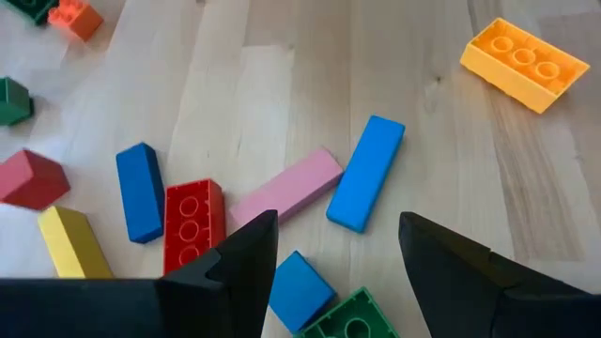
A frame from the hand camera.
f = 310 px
the green block @ x=15, y=101 left-right relation to gripper = left
the red block @ x=34, y=183 left-right relation to gripper = left
the red block @ x=34, y=183 depth along approach from the jaw tips (cm) = 10
pre-approach end effector alignment for the plain blue cube @ x=303, y=292 (cm) = left 1, down 6
